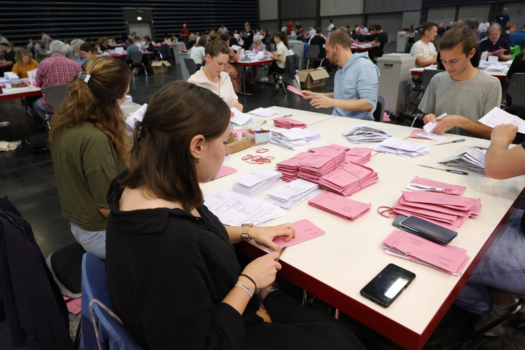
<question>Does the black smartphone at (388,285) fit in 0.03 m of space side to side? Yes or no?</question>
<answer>No.</answer>
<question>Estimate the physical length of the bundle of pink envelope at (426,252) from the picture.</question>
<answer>22.4 cm.</answer>
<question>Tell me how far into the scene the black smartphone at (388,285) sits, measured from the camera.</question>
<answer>90.6 cm.</answer>
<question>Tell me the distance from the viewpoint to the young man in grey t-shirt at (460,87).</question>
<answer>189.1 cm.</answer>
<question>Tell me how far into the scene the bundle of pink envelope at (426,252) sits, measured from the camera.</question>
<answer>99.4 cm.</answer>
